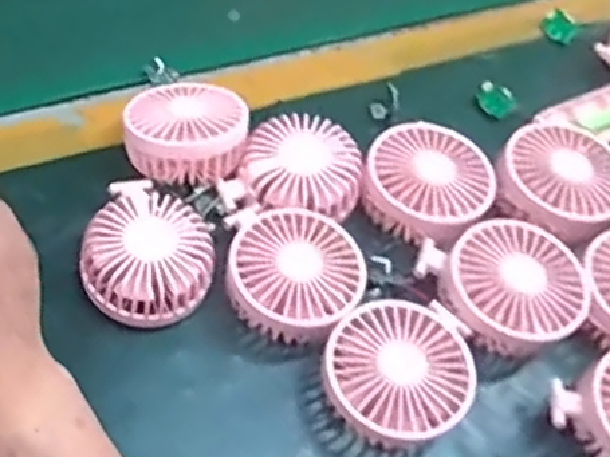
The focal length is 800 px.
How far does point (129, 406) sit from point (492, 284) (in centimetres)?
25.1

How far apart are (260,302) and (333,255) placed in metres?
0.065

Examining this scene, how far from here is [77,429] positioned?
0.392 meters

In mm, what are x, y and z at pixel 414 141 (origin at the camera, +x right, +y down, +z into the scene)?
(76, -63, 615)

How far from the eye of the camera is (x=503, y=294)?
55.6cm

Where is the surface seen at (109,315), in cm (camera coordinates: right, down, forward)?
(-12.9, 5.8, 51.4)

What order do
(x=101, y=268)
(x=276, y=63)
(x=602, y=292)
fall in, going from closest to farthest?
(x=101, y=268) < (x=602, y=292) < (x=276, y=63)

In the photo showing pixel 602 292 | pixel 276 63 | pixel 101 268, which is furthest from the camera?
pixel 276 63

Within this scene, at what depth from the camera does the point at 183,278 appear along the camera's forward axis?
1.702ft

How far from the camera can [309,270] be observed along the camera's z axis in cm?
53.3

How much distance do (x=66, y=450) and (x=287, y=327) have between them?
0.571ft

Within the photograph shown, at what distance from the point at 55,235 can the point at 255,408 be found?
0.181m

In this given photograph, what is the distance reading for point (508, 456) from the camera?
52.9 centimetres

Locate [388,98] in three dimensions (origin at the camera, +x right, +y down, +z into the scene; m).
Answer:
(0.063, -0.104, 0.678)

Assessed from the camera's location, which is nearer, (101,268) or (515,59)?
(101,268)

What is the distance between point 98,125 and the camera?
0.605 m

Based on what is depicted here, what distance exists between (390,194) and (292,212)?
0.074 m

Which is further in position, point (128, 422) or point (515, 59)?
point (515, 59)

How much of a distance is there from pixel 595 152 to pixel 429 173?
137 millimetres

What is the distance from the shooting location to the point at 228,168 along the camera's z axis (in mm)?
578

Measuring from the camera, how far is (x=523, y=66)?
2.425 feet

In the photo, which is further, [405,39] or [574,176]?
[405,39]
